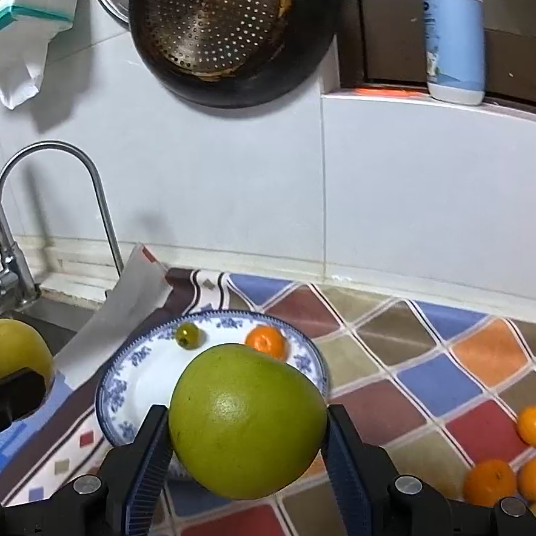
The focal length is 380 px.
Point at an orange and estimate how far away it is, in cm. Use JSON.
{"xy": [489, 482], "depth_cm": 20.0}
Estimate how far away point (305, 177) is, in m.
0.367
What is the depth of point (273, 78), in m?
0.297
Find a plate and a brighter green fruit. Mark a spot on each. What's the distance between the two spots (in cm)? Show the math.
Plate: at (142, 375), depth ≈ 36.6 cm
Brighter green fruit: at (246, 419), depth ≈ 9.3 cm
Gap in the image plane ≈ 11.2 cm
Depth gap = 36.6 − 9.3 = 27.3 cm
Total distance = √(gap in the image plane² + depth gap²) = √(11.2² + 27.3²) = 29.5 cm
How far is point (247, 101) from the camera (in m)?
0.331
